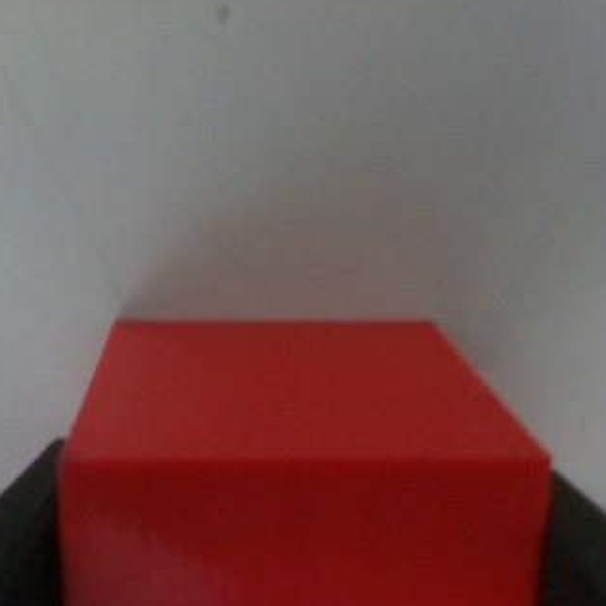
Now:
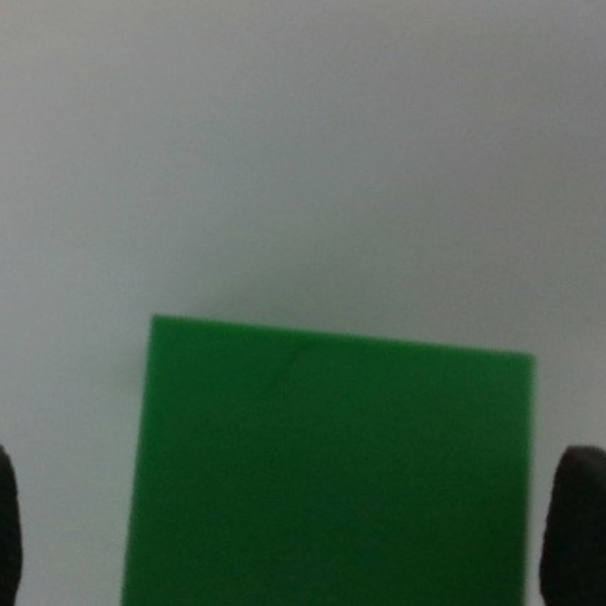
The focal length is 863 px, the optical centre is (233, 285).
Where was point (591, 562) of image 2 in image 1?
on the gripper
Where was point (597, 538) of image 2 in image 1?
on the gripper
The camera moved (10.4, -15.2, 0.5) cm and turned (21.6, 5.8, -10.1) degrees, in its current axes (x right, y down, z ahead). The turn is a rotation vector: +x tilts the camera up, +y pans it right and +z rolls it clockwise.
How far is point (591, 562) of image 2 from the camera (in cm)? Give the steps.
Match in image 1: it moves with the camera, so can't triangulate
Depth: about 10.5 cm
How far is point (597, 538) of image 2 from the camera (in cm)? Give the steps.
Match in image 1: it moves with the camera, so can't triangulate
Depth: about 10.3 cm
